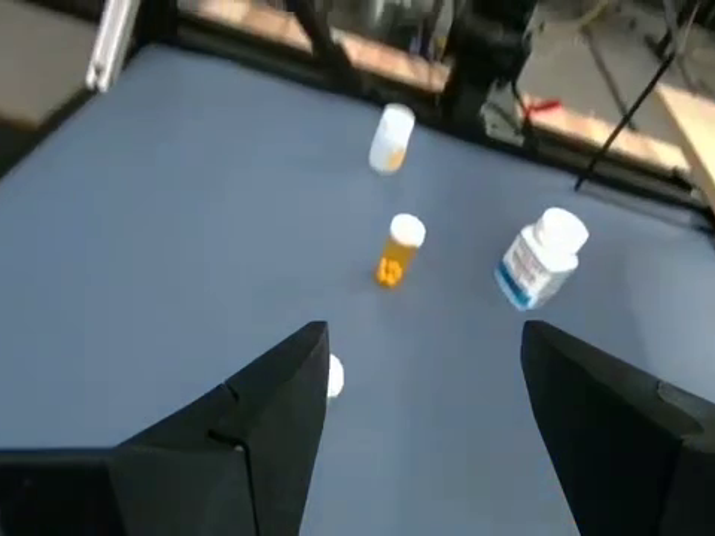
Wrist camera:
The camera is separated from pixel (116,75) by five hundred six millimetres.
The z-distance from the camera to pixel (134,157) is four hundred thirty-nine millimetres.
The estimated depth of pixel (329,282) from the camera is three hundred ninety-three millimetres.
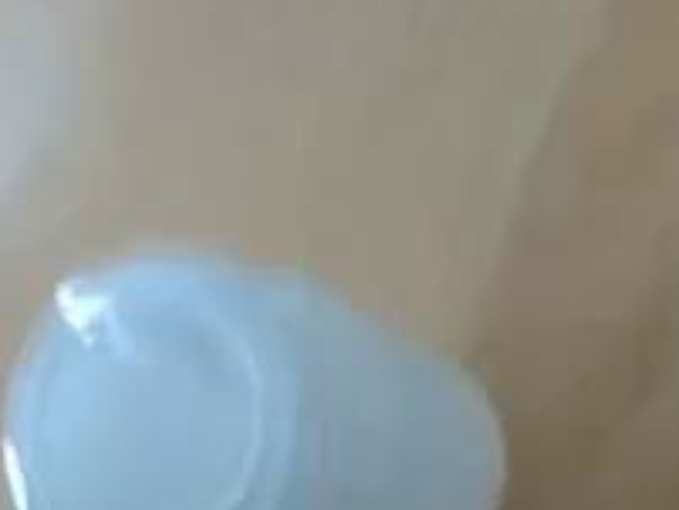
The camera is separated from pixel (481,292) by one hundred forty-eight millimetres.
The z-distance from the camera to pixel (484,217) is one hundred fifty-one millimetres.
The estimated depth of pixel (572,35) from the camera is one hundred fifty-one millimetres.
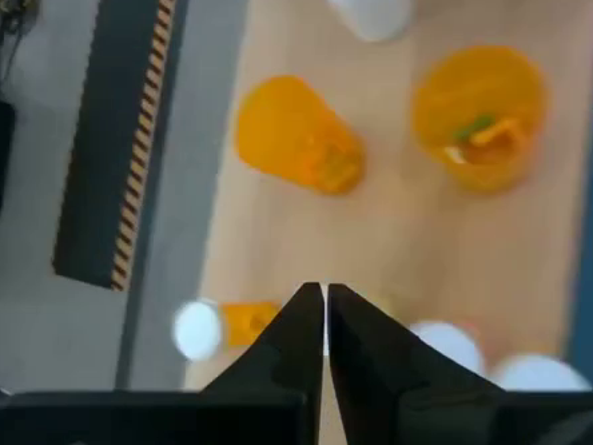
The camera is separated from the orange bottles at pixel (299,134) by one hundred eighty-eight millimetres.
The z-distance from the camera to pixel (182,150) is one thousand five hundred ninety-eight millimetres.
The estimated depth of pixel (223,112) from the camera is one thousand five hundred twenty-five millimetres.
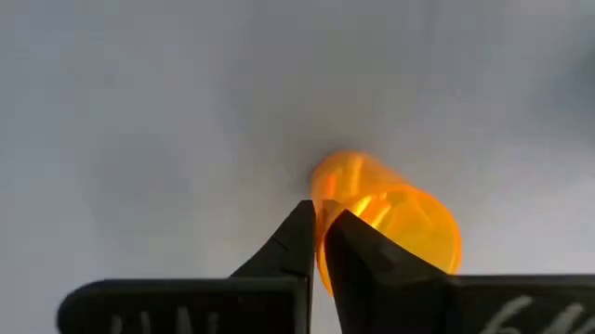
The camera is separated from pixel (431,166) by one hundred seventy-six millimetres.
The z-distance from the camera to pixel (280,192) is one hundred sixty millimetres.
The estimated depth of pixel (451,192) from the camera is one hundred eighty-four millimetres.
